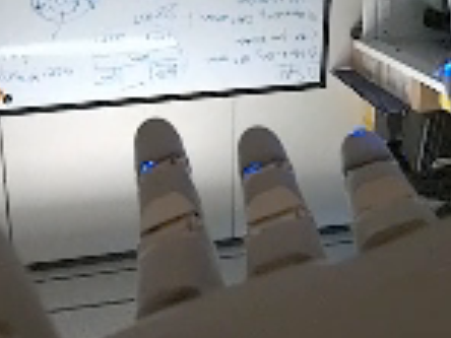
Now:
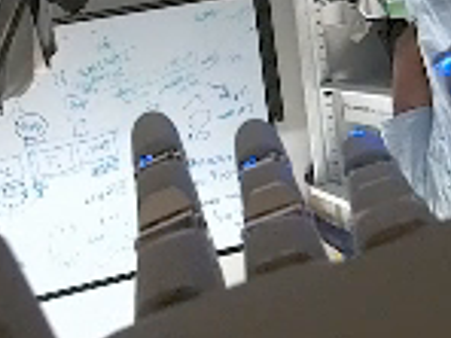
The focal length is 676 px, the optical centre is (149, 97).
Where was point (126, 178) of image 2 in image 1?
[176, 3]
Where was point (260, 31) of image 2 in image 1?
out of view
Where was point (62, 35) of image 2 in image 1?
out of view
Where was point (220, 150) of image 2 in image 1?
out of view
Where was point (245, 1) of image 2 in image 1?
out of view
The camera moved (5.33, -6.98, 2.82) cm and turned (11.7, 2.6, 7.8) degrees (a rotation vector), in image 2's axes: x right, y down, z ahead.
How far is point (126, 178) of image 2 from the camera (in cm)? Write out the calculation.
In image 1: (176, 3)
Lens distortion: small, but non-square pixels can throw off triangulation
Depth by eye ≈ 212.0 cm
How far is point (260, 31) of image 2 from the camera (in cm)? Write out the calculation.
In image 1: out of view, so can't triangulate
Depth by eye ≈ 215.3 cm
